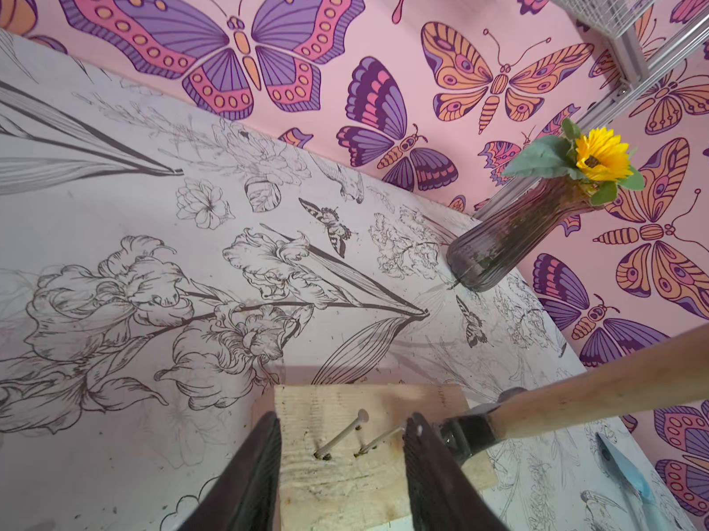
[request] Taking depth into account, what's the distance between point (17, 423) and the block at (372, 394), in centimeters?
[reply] About 20.6 cm.
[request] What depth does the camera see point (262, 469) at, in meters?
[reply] 0.080 m, roughly.
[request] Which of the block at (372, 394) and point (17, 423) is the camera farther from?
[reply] That would be the block at (372, 394).
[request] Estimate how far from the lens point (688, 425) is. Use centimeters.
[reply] The depth is 56.8 cm.
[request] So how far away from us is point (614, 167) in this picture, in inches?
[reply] Somewhere near 14.6 in.
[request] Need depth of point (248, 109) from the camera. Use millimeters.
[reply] About 442 mm.
